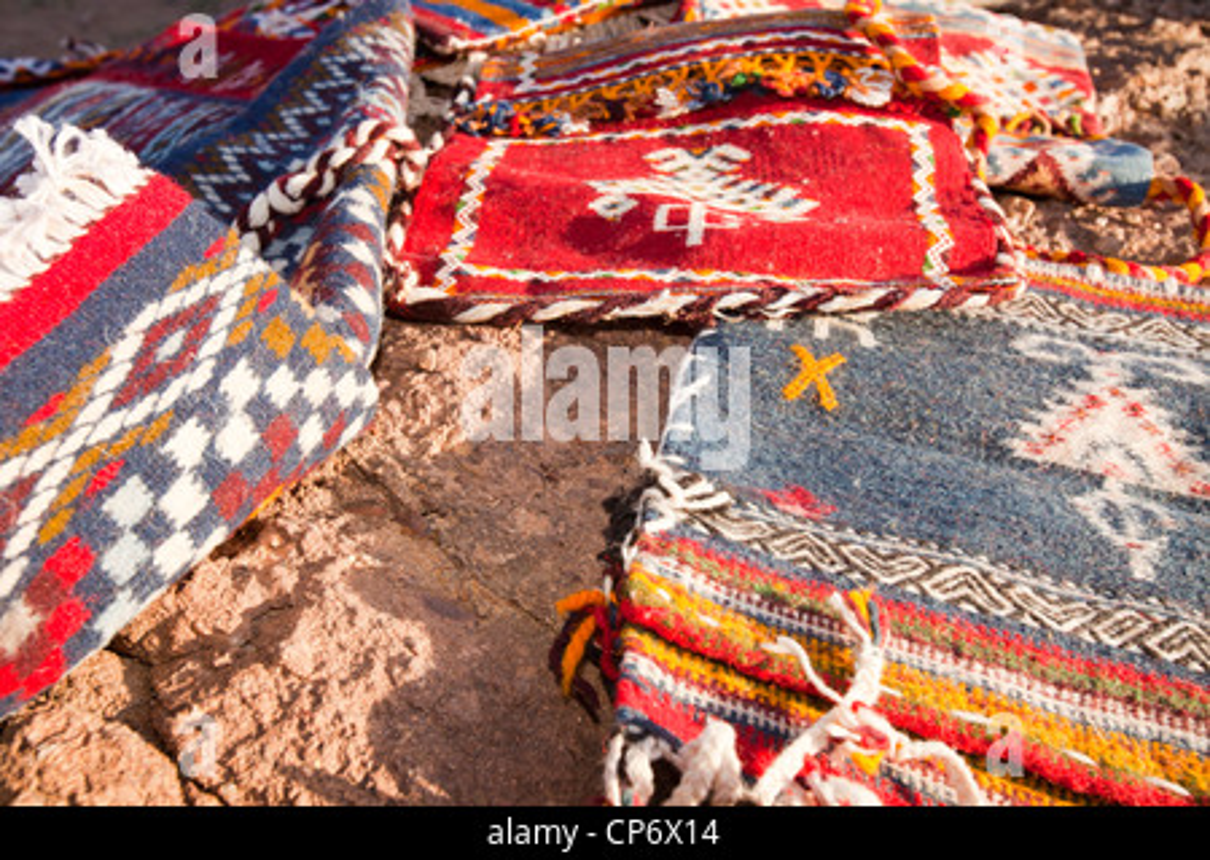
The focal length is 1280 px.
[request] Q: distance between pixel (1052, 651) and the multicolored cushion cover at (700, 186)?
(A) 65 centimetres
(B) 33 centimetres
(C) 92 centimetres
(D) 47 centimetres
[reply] (B) 33 centimetres
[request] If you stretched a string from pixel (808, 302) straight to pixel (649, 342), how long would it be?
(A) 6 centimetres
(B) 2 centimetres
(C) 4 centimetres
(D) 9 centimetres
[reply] (D) 9 centimetres
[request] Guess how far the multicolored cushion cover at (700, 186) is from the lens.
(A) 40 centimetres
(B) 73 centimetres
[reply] (B) 73 centimetres
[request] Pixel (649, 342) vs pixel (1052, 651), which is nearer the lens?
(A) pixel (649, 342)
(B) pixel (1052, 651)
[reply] (B) pixel (1052, 651)
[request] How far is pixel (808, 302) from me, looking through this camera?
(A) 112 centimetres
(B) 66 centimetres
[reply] (B) 66 centimetres
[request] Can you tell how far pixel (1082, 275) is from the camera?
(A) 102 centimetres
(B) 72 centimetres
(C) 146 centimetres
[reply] (B) 72 centimetres
